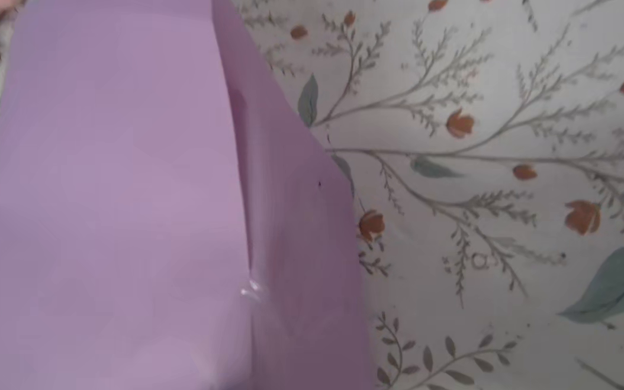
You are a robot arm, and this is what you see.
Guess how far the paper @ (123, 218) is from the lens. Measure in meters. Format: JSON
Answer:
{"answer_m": 0.115}
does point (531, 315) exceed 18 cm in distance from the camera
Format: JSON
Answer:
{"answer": false}
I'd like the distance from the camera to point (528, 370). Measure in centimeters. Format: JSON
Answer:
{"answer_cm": 13.5}
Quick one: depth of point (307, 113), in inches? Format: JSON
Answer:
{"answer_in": 7.9}
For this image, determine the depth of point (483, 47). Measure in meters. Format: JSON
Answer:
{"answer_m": 0.170}
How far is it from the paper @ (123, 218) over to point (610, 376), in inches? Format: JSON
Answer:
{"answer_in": 6.3}
